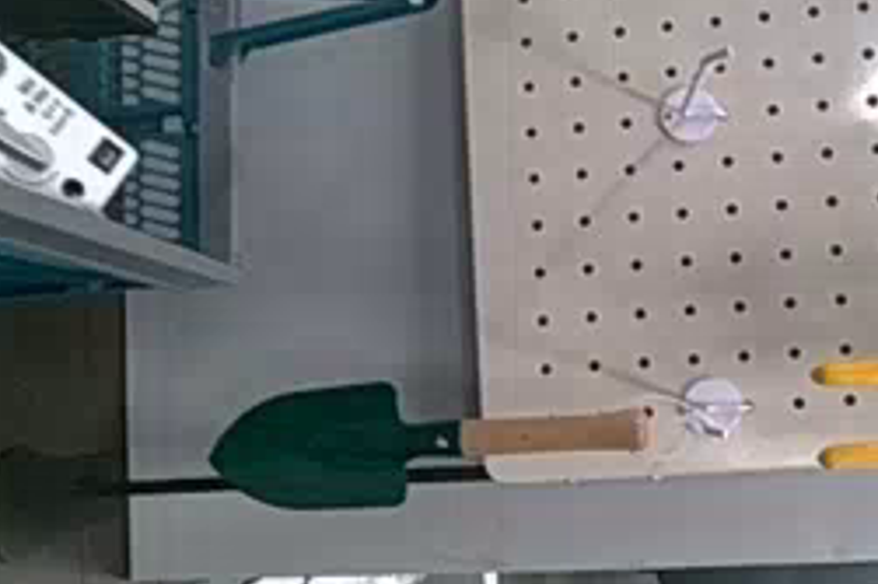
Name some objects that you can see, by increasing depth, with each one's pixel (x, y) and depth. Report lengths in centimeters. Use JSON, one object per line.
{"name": "white pegboard hook", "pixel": [715, 407], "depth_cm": 43.7}
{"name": "white pegboard hook", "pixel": [690, 113], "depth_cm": 45.2}

